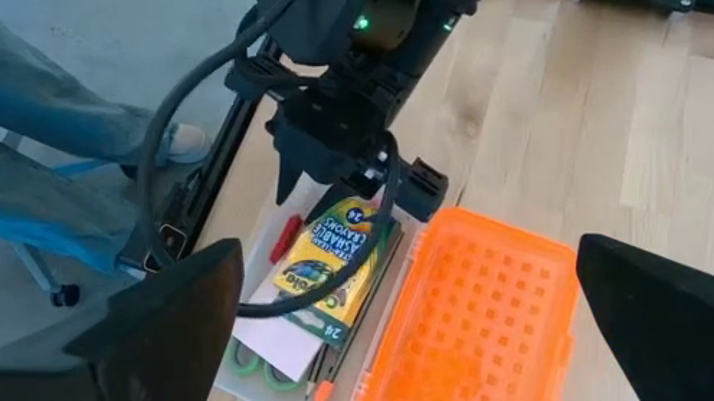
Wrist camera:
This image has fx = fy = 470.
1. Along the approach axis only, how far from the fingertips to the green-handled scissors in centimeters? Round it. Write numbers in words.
twenty-three centimetres
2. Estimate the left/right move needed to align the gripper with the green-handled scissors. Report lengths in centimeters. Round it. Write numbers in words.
left by twelve centimetres
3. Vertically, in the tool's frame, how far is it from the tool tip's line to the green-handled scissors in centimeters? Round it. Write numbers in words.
down by twenty-three centimetres
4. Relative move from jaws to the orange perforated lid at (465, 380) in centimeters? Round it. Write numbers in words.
right by seven centimetres, down by twenty-four centimetres, forward by twenty-one centimetres
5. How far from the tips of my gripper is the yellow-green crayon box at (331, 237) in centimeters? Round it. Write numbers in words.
thirty centimetres
